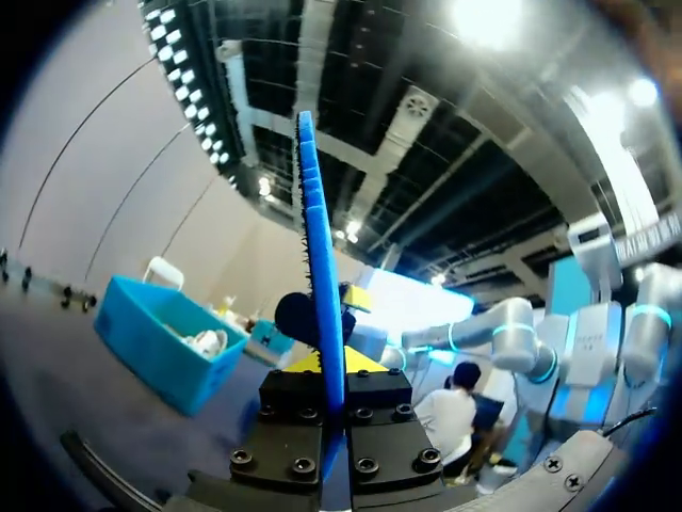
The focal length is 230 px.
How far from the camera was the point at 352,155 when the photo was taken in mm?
4347

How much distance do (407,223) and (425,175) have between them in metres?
1.59

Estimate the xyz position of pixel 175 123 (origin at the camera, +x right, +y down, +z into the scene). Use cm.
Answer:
(-136.1, -114.7, 123.3)

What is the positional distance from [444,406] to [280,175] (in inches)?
250.10

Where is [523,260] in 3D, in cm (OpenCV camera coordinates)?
(456.8, -1.0, 420.0)

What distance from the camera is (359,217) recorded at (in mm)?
5983

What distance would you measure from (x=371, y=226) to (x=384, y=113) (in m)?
3.32

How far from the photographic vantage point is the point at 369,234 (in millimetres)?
6494

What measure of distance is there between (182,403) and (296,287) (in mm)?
2239

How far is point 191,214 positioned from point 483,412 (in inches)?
150.16

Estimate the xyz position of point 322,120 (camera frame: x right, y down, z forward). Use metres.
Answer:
(-0.337, -2.855, 3.920)

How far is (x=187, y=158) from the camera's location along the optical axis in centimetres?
159.5

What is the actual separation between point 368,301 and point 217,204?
2.58 meters

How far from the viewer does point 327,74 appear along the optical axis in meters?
3.00

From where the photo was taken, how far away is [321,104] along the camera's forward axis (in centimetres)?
360.9

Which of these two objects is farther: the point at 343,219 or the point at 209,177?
the point at 343,219

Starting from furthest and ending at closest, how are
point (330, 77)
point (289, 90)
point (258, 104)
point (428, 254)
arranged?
point (428, 254) → point (258, 104) → point (289, 90) → point (330, 77)

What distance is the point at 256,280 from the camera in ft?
8.34

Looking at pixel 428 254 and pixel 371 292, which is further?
pixel 428 254

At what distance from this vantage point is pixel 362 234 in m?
6.56

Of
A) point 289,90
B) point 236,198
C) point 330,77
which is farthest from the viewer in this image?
point 289,90

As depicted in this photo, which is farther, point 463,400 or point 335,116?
point 335,116

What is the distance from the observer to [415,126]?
10.470 ft
